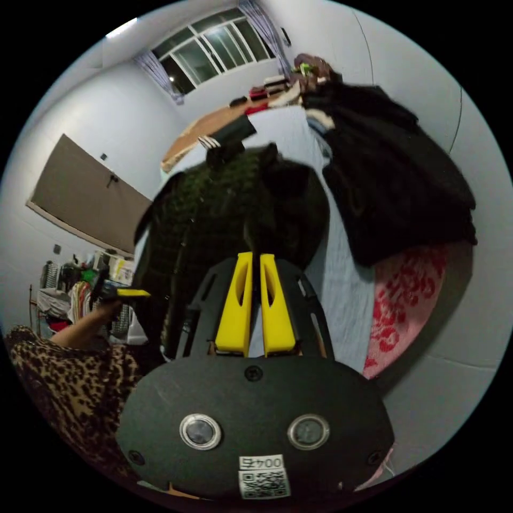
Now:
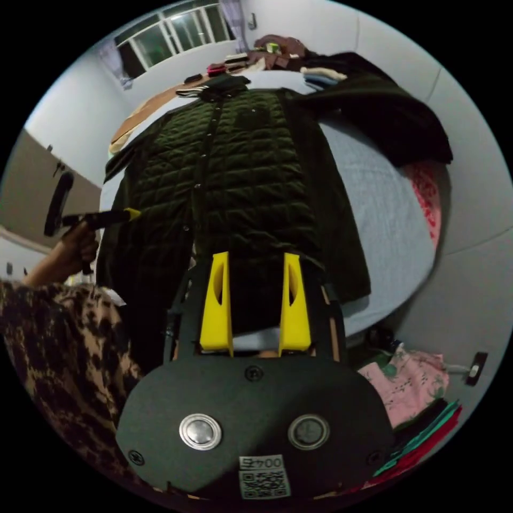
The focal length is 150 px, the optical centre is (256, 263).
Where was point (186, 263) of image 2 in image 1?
[162, 321]
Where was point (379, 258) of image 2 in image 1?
hidden
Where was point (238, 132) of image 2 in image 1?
[215, 211]
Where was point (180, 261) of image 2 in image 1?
[159, 318]
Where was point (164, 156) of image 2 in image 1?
[169, 222]
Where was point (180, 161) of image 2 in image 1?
[175, 233]
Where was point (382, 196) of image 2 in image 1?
[340, 309]
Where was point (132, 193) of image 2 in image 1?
[148, 247]
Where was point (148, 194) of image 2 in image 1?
[154, 256]
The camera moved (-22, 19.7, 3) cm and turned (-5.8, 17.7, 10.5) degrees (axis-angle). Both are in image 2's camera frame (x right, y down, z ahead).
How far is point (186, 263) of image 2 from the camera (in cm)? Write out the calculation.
In image 1: (162, 321)
Lens distortion: too large to triangulate
Estimated depth ~ 26.8 cm
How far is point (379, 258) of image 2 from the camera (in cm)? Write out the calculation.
In image 1: hidden, so can't triangulate
Estimated depth ~ 24.5 cm
